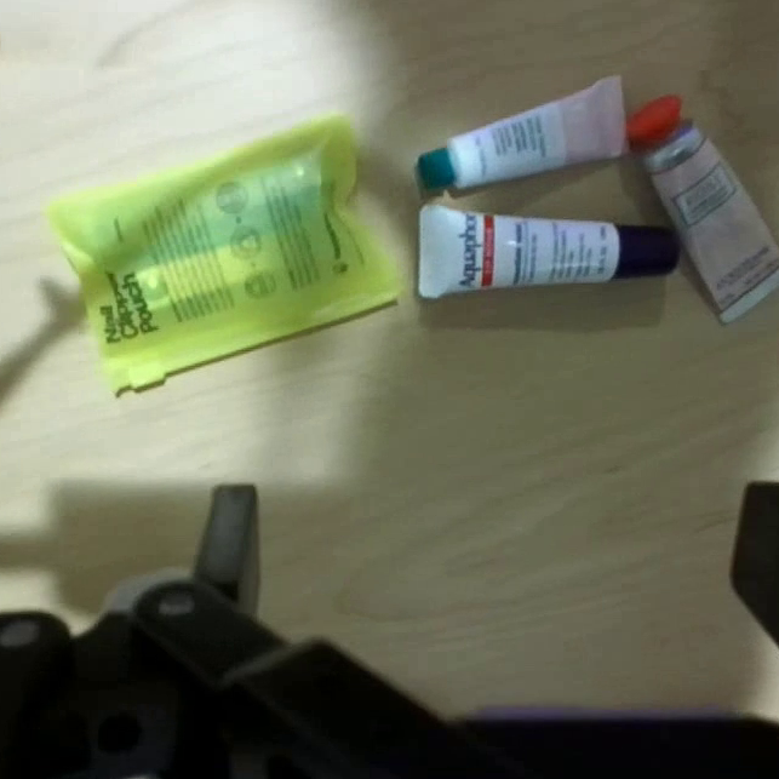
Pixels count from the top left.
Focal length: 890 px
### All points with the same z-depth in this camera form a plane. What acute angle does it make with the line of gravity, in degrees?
74

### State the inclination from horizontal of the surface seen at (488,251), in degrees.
10

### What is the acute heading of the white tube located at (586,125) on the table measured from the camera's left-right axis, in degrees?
19

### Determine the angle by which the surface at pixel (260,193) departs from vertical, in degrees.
73

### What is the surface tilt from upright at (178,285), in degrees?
81

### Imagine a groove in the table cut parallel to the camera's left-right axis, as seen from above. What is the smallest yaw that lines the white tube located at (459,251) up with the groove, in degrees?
1

